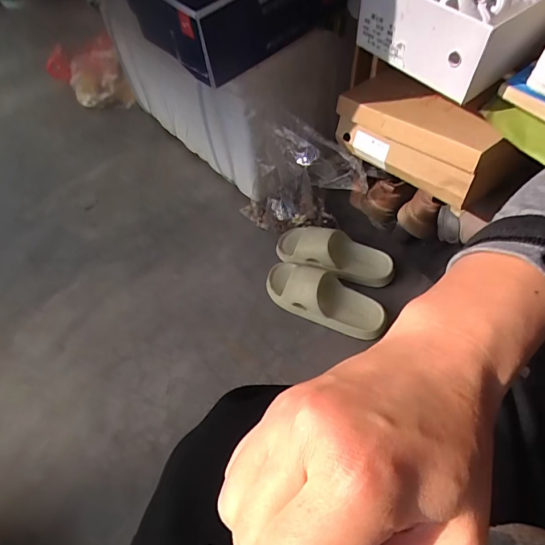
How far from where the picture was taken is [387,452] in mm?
118

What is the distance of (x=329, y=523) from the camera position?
109 mm

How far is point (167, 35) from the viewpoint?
598 millimetres

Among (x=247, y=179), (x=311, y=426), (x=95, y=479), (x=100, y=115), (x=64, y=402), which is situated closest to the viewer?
(x=311, y=426)

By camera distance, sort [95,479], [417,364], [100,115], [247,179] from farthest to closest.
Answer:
[100,115], [247,179], [95,479], [417,364]

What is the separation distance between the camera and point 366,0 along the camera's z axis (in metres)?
0.508

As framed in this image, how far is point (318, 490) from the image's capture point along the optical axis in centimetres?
11.5

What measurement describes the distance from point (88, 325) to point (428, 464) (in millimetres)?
788

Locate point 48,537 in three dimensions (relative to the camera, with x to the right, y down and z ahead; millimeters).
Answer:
(-354, 419, 612)

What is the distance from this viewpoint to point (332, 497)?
0.365ft

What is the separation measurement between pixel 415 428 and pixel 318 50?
71.7 cm

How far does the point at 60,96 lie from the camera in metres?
1.111

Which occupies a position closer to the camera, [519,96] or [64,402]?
[519,96]

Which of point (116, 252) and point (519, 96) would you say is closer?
point (519, 96)

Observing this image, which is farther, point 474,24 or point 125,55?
point 125,55

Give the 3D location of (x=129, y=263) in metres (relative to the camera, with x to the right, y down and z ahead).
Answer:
(-0.321, -0.021, 0.872)

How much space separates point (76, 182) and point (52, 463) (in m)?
0.675

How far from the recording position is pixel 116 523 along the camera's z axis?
0.620 metres

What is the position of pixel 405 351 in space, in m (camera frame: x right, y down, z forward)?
(0.056, 0.033, 0.162)

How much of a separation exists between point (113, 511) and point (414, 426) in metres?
0.678

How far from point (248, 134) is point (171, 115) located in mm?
302

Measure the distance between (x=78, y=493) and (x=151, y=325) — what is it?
0.306 meters

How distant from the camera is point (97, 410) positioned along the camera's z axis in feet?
2.342
